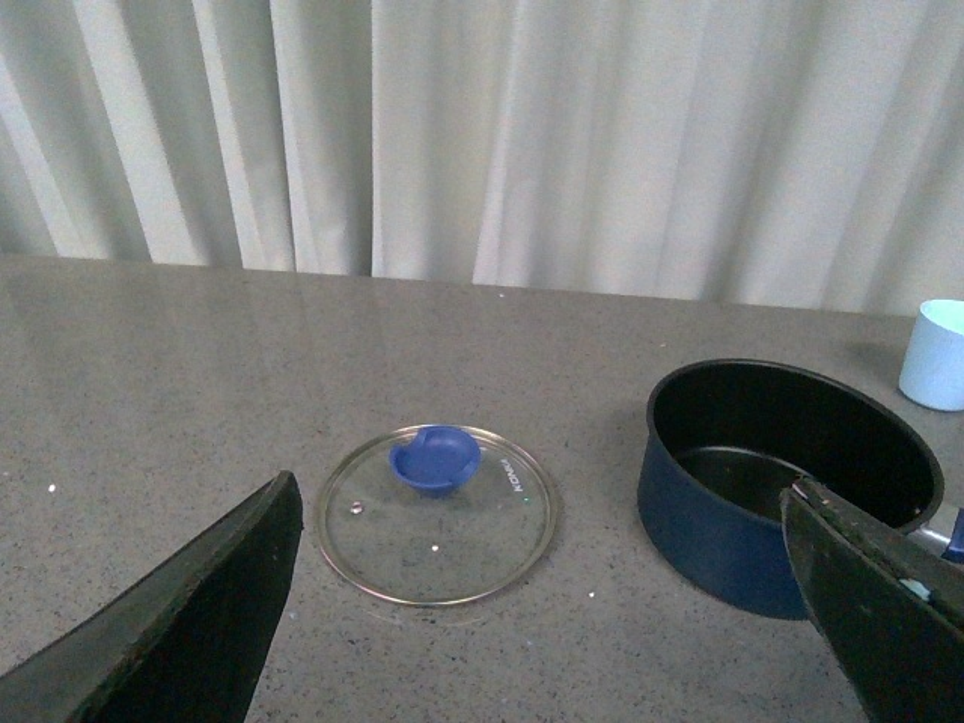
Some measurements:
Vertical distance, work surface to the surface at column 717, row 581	1.6 centimetres
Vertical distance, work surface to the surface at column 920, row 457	8.0 centimetres
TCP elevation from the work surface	23.8 centimetres
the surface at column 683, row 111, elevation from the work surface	21.4 centimetres
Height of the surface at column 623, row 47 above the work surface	27.0 centimetres
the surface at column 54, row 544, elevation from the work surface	0.0 centimetres
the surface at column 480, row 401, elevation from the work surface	0.0 centimetres
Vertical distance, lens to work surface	31.0 centimetres
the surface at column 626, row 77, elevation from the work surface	24.3 centimetres
